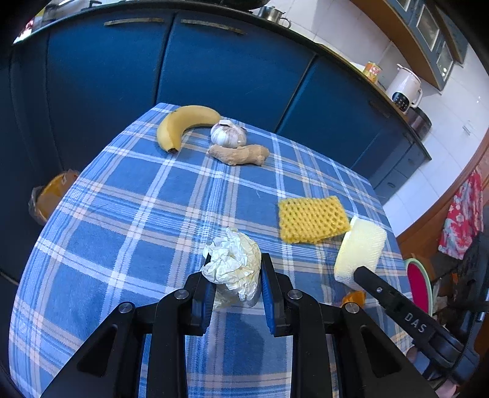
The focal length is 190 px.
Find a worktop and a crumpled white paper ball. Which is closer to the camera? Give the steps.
Worktop: pixel (128, 196), depth ≈ 17.2 cm
Crumpled white paper ball: pixel (233, 267), depth ≈ 9.4 cm
Compare the depths: 9.4 < 17.2
Closer to the camera: crumpled white paper ball
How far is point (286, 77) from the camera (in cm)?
42.1
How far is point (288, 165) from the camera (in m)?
0.302
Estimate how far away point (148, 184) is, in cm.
19.0
